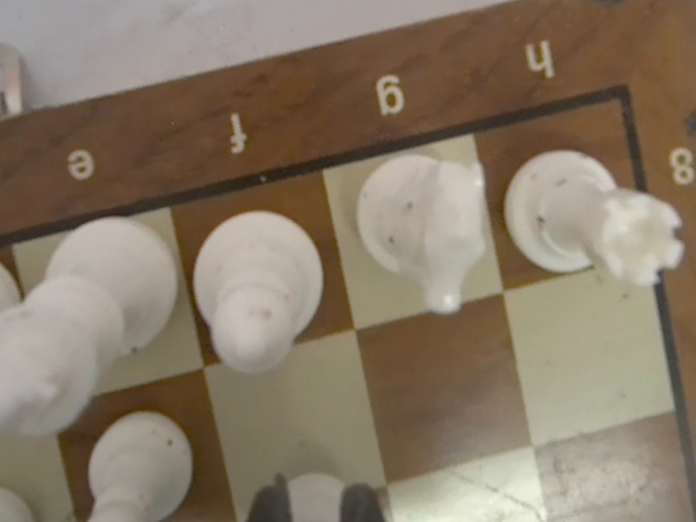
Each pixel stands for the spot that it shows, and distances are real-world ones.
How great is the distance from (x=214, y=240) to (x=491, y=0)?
0.066m

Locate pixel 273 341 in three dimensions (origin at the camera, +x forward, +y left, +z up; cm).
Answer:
(8.2, 0.9, -0.8)

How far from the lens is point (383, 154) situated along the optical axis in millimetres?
111

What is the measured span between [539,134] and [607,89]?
0.013m

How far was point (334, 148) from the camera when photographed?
0.110 meters

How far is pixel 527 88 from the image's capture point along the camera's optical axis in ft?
0.366

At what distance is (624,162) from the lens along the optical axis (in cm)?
11.6

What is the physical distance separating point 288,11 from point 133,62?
0.030 metres

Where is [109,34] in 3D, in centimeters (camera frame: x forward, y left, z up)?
(11.7, 4.3, 3.8)

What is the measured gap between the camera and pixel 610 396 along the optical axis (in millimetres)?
124

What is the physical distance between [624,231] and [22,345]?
0.236 feet

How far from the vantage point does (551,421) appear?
4.86 inches

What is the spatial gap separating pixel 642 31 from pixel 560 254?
38 millimetres

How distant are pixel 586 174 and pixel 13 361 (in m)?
0.083

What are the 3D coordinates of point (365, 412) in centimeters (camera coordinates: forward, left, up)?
(12.0, -0.2, -2.2)

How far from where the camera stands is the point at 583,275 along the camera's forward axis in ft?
0.390

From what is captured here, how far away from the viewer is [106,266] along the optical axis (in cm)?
10.2

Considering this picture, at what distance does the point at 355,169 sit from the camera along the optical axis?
0.111m
